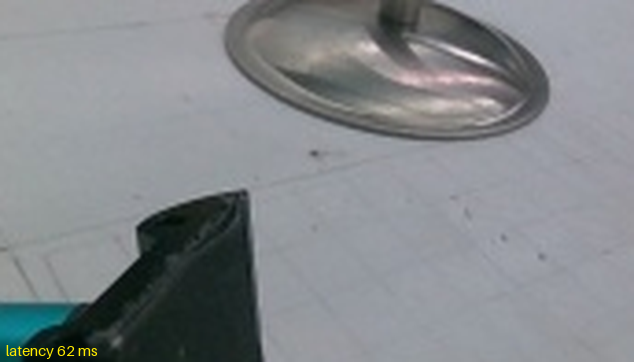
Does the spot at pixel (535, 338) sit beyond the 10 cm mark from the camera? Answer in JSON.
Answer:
{"answer": true}
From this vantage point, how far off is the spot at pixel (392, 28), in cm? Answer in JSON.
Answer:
{"answer_cm": 36.1}
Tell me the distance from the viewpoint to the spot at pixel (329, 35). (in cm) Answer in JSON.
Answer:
{"answer_cm": 36.2}
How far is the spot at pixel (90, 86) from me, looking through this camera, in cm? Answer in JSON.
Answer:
{"answer_cm": 31.5}
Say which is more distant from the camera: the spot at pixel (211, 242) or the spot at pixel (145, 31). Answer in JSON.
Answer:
{"answer": "spot at pixel (145, 31)"}
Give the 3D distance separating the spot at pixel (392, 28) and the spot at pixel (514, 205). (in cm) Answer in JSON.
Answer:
{"answer_cm": 11.6}
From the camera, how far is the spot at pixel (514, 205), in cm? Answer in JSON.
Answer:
{"answer_cm": 28.3}
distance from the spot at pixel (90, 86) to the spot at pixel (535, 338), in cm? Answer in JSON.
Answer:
{"answer_cm": 18.8}
